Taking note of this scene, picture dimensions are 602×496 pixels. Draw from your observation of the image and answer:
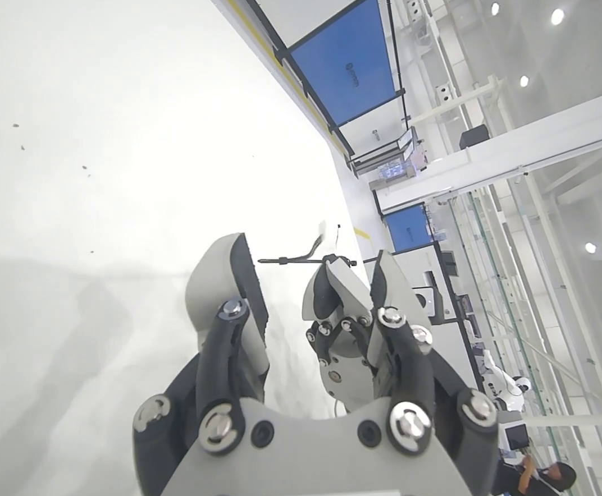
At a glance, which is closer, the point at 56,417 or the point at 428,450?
the point at 428,450

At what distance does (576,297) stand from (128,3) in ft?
16.82

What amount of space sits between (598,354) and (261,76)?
5.32m

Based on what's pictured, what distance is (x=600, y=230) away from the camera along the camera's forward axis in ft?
9.81

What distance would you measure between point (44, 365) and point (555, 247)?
4.93 meters

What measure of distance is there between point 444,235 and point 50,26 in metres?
4.66

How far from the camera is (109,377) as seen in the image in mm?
134

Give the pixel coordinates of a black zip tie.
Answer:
(292,261)

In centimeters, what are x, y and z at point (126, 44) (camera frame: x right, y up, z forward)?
(-12.8, 15.0, 19.2)

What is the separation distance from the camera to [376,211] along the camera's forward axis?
3.58 metres

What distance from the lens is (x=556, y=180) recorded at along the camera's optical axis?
329.9cm

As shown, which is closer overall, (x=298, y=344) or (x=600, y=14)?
(x=298, y=344)

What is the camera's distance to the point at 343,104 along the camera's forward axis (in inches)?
91.04

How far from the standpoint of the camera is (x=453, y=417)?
65 mm

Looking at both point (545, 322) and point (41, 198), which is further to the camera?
point (545, 322)

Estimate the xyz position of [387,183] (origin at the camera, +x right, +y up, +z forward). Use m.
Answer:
(1.262, 0.926, 3.501)

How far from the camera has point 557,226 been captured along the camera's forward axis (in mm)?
3385

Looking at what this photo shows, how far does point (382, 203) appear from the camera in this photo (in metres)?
3.56
